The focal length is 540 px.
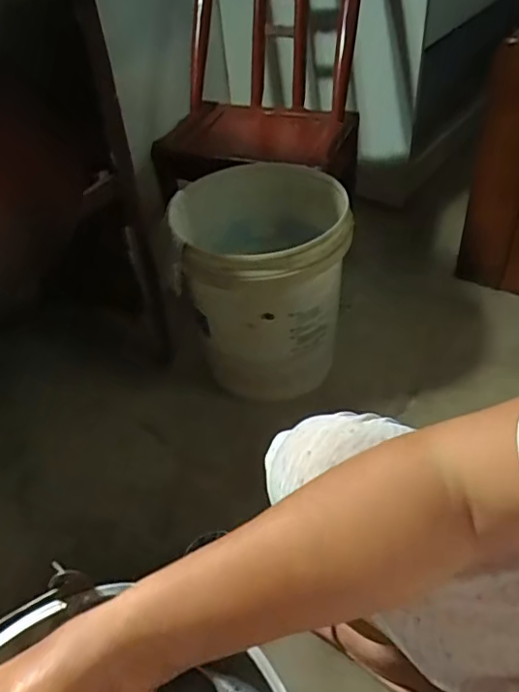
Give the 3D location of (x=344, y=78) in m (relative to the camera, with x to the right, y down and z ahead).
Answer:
(0.163, -0.514, 1.042)

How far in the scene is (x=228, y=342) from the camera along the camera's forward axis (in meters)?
0.90

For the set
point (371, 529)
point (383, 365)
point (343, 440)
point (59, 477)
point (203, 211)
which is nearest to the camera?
point (371, 529)

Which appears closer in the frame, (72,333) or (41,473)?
(41,473)

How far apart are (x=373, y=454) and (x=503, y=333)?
0.95m

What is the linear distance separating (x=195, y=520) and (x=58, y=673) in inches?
21.31

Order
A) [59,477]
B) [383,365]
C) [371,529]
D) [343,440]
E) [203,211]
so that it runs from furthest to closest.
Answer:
[383,365] > [203,211] > [59,477] > [343,440] > [371,529]

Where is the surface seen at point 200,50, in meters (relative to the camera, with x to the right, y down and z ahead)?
(-0.121, -0.608, 1.118)

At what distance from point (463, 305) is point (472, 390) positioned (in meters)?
0.24

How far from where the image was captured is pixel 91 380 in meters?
1.06

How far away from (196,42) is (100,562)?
3.237 feet

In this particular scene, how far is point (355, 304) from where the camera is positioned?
3.737 feet

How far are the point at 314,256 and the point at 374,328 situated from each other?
1.402ft

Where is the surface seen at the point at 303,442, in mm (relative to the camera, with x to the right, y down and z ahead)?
(32, 71, 398)

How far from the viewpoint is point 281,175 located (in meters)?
0.88

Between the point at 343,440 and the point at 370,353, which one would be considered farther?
the point at 370,353

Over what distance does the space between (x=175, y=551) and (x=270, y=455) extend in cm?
43.0

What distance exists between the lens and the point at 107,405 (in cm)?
100.3

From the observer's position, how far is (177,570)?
0.30m

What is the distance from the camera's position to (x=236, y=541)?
1.005 feet

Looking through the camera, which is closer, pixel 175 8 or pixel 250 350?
pixel 250 350

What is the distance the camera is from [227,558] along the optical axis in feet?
0.99

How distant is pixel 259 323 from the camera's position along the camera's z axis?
2.733 feet
